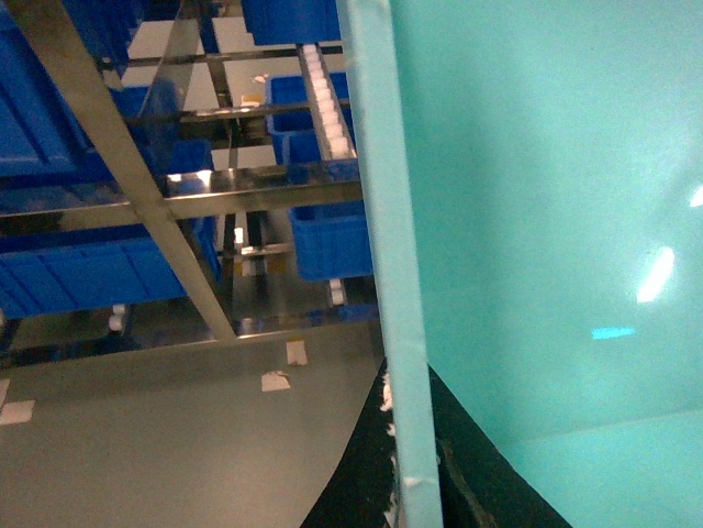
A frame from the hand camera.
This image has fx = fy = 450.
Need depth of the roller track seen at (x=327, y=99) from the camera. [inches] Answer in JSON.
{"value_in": 25.7}
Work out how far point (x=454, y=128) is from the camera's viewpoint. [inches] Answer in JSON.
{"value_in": 5.5}
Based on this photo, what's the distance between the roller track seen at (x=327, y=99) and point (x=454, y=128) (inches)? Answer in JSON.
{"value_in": 22.0}
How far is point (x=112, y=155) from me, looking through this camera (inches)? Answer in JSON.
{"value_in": 15.5}
